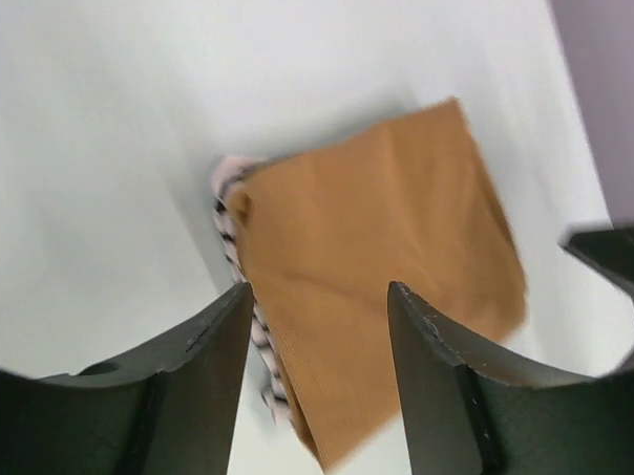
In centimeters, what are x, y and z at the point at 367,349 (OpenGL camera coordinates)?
(3.0, -6.8, -24.7)

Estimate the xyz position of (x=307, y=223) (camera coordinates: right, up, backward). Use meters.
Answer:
(-0.006, 0.008, -0.233)

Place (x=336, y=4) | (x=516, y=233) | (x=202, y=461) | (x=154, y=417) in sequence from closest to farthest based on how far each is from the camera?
1. (x=154, y=417)
2. (x=202, y=461)
3. (x=336, y=4)
4. (x=516, y=233)

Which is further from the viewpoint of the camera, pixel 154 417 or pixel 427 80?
pixel 427 80

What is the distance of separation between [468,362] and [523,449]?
22 millimetres

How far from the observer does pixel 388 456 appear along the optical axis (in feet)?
0.984

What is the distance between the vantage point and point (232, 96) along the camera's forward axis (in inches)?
9.99

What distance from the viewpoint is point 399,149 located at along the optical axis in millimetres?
266

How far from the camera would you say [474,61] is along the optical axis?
0.350m

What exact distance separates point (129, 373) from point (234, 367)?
0.172 ft

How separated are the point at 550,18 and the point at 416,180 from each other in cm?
28.1

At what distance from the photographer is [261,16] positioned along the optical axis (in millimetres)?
264

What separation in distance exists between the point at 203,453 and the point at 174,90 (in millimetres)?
207

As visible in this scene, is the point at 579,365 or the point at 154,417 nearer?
the point at 154,417

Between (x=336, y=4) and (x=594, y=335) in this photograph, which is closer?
(x=336, y=4)

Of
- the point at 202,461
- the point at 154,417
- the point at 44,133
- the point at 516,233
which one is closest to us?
the point at 154,417

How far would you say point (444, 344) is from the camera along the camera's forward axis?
3.53 inches

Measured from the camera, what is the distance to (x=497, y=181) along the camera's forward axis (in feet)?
1.183

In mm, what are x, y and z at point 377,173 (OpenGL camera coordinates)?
(37, 40, -257)

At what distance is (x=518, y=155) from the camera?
0.375 m

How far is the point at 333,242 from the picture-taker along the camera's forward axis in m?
0.241

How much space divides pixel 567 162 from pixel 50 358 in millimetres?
461

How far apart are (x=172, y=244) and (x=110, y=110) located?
7.9 cm
